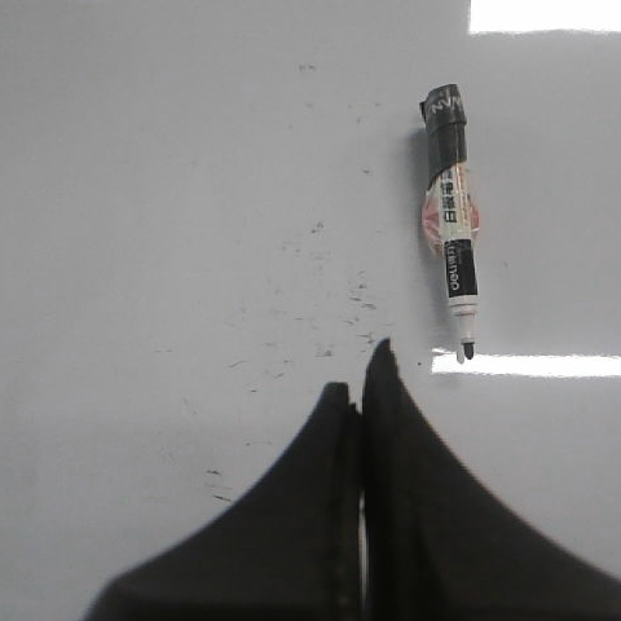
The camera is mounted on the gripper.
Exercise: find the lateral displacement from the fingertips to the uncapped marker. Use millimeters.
right by 45 millimetres
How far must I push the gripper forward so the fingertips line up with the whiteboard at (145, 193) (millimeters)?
249 millimetres
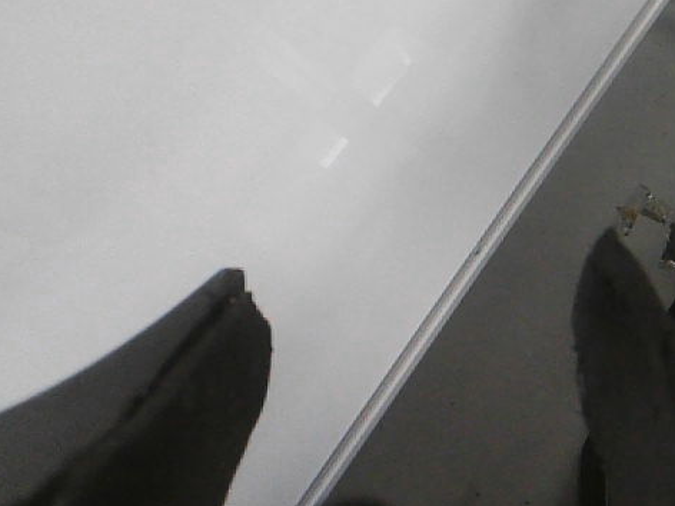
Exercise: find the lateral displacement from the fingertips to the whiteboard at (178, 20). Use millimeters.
left by 99 millimetres
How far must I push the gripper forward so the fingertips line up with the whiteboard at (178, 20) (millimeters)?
205 millimetres
